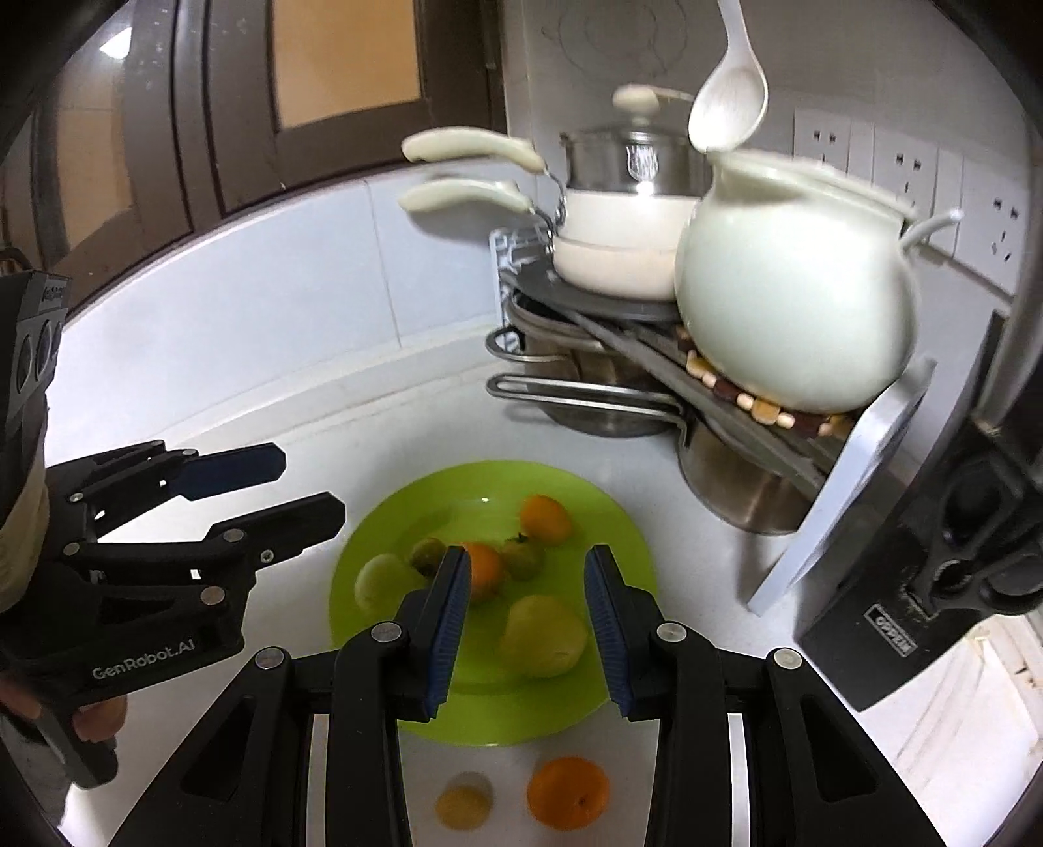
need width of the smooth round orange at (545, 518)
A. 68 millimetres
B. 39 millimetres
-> B
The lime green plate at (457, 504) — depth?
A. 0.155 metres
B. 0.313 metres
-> B
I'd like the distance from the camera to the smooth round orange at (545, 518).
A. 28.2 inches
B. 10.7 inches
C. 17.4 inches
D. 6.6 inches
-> B
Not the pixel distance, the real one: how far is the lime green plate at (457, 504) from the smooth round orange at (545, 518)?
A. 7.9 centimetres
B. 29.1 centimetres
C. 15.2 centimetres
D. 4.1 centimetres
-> A
